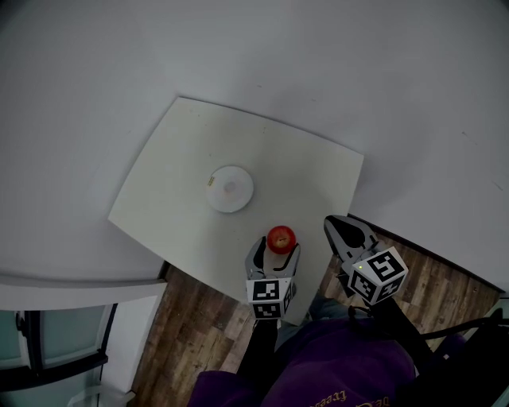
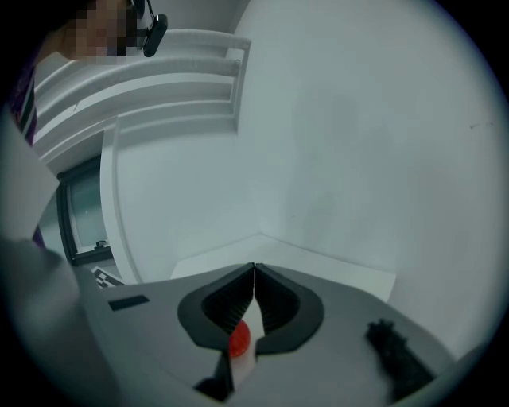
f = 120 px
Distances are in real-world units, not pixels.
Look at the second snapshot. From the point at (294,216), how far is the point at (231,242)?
50.0 cm or so.
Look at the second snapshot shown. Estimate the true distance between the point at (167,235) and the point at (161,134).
Estimated: 70.6 cm.
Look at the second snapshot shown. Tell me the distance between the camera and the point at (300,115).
37.2 cm.
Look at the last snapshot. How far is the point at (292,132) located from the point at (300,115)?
7.4 cm or so.
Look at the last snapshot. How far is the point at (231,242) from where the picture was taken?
I'd say 81.7 cm.
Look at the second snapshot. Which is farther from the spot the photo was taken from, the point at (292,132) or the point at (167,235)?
The point at (167,235).
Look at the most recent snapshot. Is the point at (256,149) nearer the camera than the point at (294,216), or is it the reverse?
The nearer one is the point at (294,216).
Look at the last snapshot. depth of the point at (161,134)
65.5 cm.
